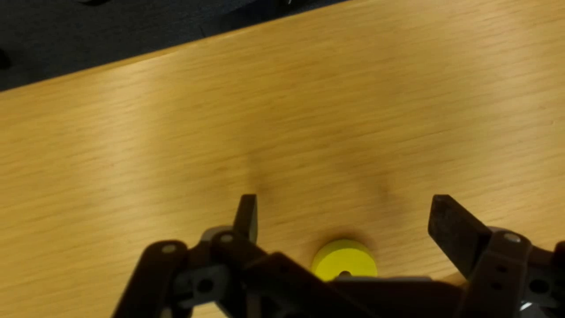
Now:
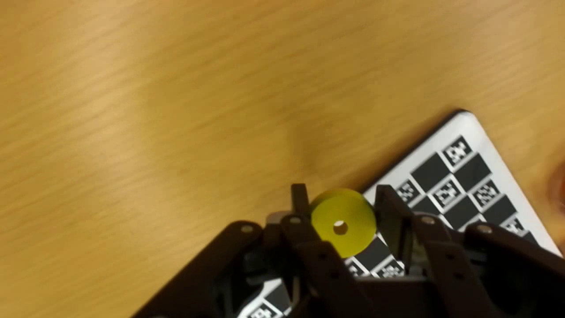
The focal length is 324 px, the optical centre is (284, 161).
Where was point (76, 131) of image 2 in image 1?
[160, 207]
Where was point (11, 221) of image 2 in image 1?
[65, 280]
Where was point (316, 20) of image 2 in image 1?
[415, 148]
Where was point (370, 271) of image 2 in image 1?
out of view
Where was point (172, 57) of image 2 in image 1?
[273, 156]
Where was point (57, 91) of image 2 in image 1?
[155, 168]
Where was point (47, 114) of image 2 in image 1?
[138, 187]
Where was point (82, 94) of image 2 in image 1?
[177, 174]
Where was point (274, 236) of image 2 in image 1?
on the gripper
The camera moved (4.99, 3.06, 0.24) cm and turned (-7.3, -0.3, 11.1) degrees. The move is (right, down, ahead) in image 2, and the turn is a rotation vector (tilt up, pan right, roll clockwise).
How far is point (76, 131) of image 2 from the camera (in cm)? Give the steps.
Match in image 1: (160, 207)
Lens distortion: small
With the camera's turn undone = (160, 207) rotated by (7.3, 0.3, -11.1) degrees = (171, 188)
Parallax in x = 171 - 76 = 95 px
Pixels from centre = 171 - 284 = -113 px
Depth = (focal length × move right - pixels from centre × move ahead) / parallax = (324 × 4.99 - (-113) × 0.24) / 95 = (1616.76 - (-27.12)) / 95 = 1643.88 / 95 = 17.3 cm
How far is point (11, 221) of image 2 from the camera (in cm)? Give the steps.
Match in image 1: (65, 280)
Lens distortion: small
With the camera's turn undone = (65, 280) rotated by (7.3, 0.3, -11.1) degrees = (99, 272)
Parallax in x = 99 - 11 = 88 px
Pixels from centre = 99 - 284 = -185 px
Depth = (focal length × move right - pixels from centre × move ahead) / parallax = (324 × 4.99 - (-185) × 0.24) / 88 = (1616.76 - (-44.4)) / 88 = 1661.16 / 88 = 18.9 cm
